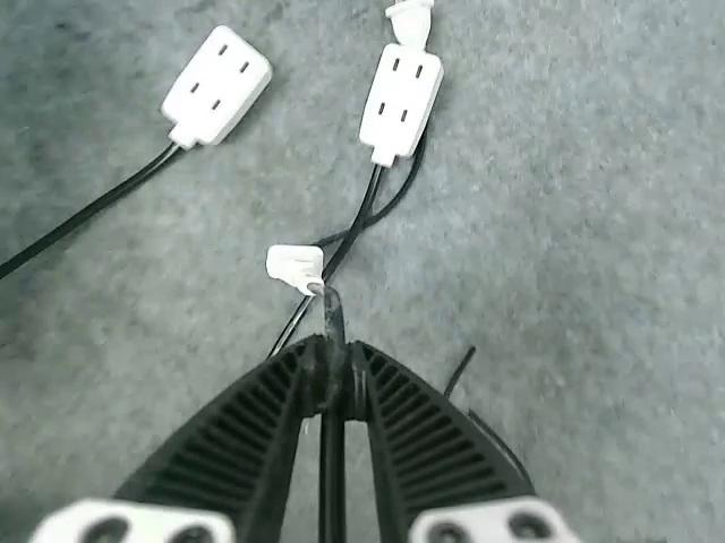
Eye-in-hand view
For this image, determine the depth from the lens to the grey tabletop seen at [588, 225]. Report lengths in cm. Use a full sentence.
From where the picture was taken, the grey tabletop seen at [588, 225] is about 32.4 centimetres away.
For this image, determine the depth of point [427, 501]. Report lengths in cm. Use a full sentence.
From where the picture was taken, point [427, 501] is about 8.2 centimetres away.
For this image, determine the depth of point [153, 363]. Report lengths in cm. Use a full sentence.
From where the picture was taken, point [153, 363] is about 27.2 centimetres away.
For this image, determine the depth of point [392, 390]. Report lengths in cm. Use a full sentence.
From where the picture was taken, point [392, 390] is about 11.0 centimetres away.
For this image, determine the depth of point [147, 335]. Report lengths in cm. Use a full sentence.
From where the picture was taken, point [147, 335] is about 27.1 centimetres away.
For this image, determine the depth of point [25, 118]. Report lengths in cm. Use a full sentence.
From where the picture was taken, point [25, 118] is about 25.2 centimetres away.
